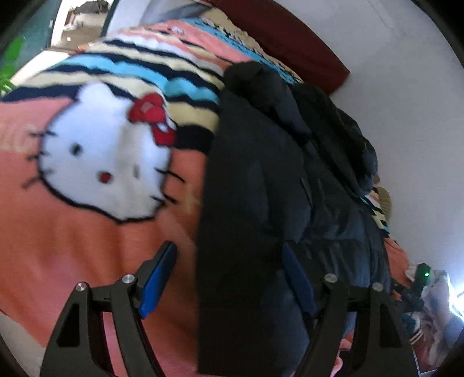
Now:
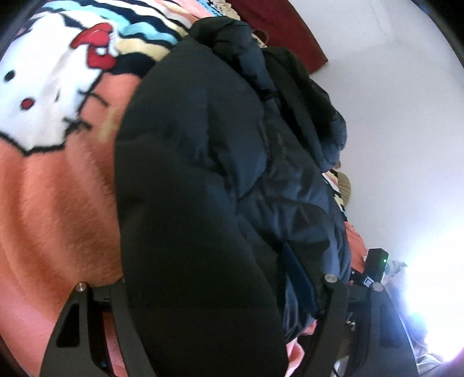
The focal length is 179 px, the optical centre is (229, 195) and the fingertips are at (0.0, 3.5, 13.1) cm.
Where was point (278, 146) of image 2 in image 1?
[318, 193]
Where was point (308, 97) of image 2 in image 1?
[340, 134]
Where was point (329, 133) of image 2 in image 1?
[362, 165]
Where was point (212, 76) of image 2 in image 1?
[261, 143]
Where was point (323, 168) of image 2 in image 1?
[360, 195]
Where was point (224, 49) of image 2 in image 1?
[260, 102]
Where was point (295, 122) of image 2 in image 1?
[331, 159]
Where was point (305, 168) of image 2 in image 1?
[341, 207]
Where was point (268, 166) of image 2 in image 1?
[312, 216]
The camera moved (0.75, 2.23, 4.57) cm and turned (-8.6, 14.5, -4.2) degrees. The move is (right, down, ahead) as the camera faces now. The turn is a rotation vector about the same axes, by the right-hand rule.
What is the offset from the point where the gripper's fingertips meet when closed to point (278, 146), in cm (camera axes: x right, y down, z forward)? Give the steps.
Same point in image 1: (318, 193)
Lens distortion: too large to triangulate
Depth ≈ 15.7 cm
Right of the camera ≈ 4.5 cm
Down from the camera ≈ -4.6 cm
Offset = (right, down, depth) − fingertips = (4.5, -4.6, 15.7) − (0.0, 3.5, 13.1) = (4.5, -8.1, 2.6) cm
If I closed now, would that point be between the fingertips? no
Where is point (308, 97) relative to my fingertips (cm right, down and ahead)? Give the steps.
Same point in image 1: (340, 134)
Lens distortion: too large to triangulate
Depth ≈ 22.6 cm
Right of the camera ≈ 12.2 cm
Down from the camera ≈ -15.2 cm
Offset = (right, down, depth) − fingertips = (12.2, -15.2, 22.6) − (0.0, 3.5, 13.1) = (12.2, -18.7, 9.5) cm
If I closed now, would that point be between the fingertips? no
